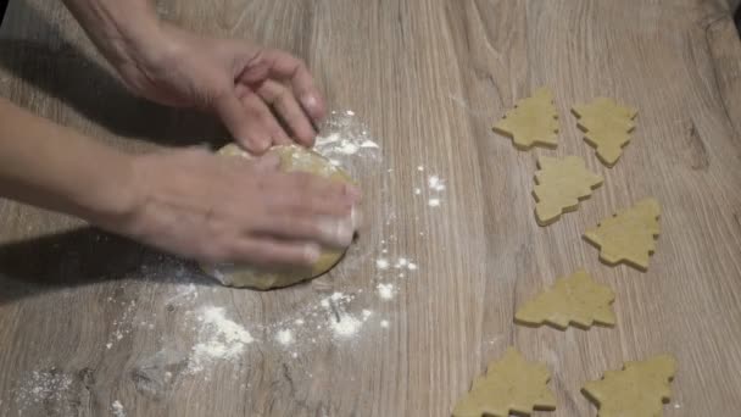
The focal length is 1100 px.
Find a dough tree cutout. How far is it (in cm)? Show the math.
Pixel: (570, 304)
Edge pixels: (514, 315), (614, 298)
Apparent size = √((614 - 514)² + (315 - 298)²) = 101 px
Actual size ≈ 7.2 cm
Depth = focal length × actual size / apparent size = 1100 × 7.2 / 101 = 78.4 cm
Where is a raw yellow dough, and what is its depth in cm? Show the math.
Pixel: (293, 276)
Edge pixels: (258, 288), (310, 150)
Apparent size = √((310 - 258)² + (288 - 150)²) = 147 px
Actual size ≈ 10.5 cm
Depth = focal length × actual size / apparent size = 1100 × 10.5 / 147 = 78.6 cm
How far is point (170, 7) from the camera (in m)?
0.94
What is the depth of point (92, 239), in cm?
80.2
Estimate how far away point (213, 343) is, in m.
0.77
